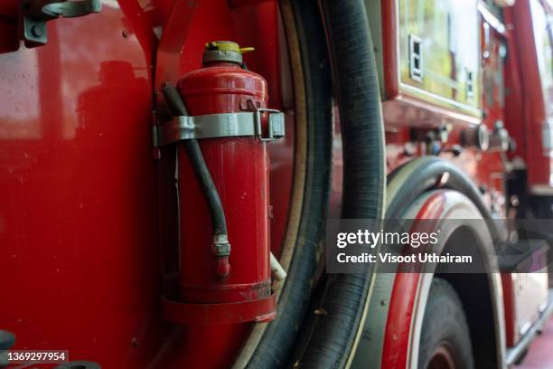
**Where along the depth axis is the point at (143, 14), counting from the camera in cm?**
162

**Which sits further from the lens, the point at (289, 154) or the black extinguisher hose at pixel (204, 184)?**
point at (289, 154)

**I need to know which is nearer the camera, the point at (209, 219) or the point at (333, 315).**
point at (209, 219)

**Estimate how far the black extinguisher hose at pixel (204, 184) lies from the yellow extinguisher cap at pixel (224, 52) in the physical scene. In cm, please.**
26

